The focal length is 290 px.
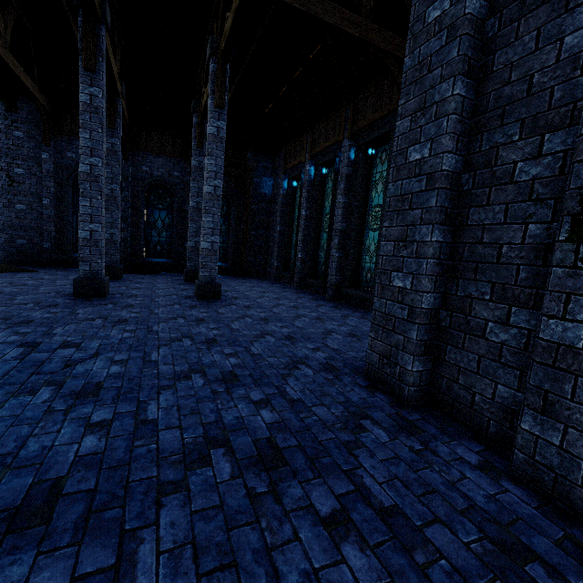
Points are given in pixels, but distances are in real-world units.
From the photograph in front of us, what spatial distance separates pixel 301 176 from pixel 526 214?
12.4 meters

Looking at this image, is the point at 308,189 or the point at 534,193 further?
the point at 308,189

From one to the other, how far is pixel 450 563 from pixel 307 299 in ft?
30.4

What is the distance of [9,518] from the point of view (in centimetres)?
167

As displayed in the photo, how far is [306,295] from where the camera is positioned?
1176 centimetres

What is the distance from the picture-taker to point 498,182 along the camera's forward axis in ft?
9.29

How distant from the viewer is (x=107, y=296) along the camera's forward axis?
26.5 ft

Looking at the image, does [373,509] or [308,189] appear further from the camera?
[308,189]

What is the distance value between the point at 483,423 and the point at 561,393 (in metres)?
0.97

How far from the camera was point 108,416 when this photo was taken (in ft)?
8.84

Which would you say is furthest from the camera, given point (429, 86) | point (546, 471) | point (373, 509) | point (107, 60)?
point (107, 60)

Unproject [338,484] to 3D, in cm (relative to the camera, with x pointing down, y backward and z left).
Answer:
(141, -214, -34)

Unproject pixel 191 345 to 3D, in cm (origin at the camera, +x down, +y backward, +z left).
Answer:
(89, -477, 163)

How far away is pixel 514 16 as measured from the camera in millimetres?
2744

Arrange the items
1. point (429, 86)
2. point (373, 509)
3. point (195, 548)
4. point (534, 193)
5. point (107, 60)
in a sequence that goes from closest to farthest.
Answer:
point (195, 548)
point (373, 509)
point (534, 193)
point (429, 86)
point (107, 60)

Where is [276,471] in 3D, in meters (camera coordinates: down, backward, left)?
(1.36, -2.21, 0.11)

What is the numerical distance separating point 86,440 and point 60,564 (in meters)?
1.04

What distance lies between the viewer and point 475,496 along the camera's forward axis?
2146 millimetres

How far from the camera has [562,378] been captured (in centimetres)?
212

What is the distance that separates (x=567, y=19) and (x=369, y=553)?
165 inches

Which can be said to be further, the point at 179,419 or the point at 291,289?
the point at 291,289

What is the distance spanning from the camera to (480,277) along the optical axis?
9.73 ft

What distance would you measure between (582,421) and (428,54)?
12.5ft
